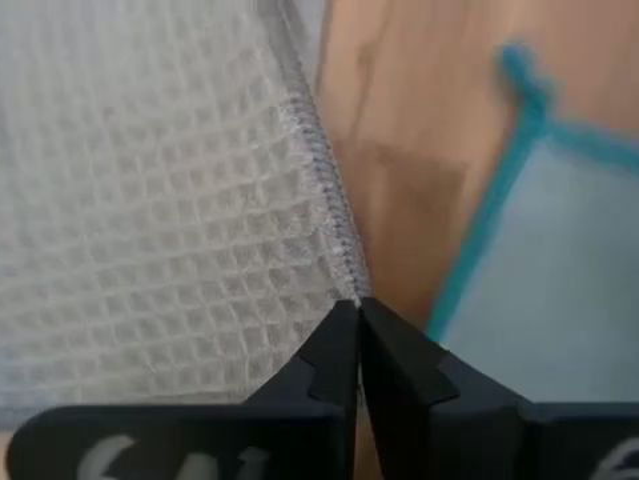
How far apart are the point at (249, 318) and the point at (587, 211) in real space, point to point?
About 9.5 centimetres
How far apart are the point at (506, 170) and the point at (20, 219) in real space, point to point?
About 14.5 centimetres
How far apart are the point at (89, 91) and the point at (637, 175) in real space, point to point?
About 15.6 centimetres
